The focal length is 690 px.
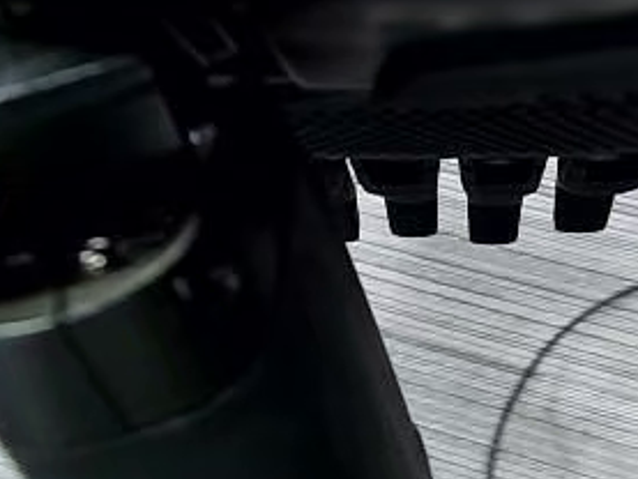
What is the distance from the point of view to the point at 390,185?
124mm

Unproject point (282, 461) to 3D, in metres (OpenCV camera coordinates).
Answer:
(-0.003, 0.017, 0.052)

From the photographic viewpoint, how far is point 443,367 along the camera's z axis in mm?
635

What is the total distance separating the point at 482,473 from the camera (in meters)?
0.59

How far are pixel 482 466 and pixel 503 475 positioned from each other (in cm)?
2.1

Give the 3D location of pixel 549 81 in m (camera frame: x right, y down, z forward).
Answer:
(0.018, -0.012, 0.054)

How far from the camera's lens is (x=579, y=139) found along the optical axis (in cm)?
7.0

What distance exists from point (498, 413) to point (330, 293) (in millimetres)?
590

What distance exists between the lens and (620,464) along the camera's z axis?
552 millimetres

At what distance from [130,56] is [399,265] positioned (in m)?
0.64

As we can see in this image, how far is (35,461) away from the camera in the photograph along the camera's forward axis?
4.9 centimetres

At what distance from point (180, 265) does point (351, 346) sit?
0.02 metres

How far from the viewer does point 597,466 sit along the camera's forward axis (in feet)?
1.83

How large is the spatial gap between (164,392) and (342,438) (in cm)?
1.5

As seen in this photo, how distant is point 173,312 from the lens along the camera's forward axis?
1.83 inches

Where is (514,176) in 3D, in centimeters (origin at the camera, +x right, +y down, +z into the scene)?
(3.3, -1.1, 11.9)

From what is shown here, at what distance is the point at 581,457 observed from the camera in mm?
565

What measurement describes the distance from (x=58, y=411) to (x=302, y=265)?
19 millimetres
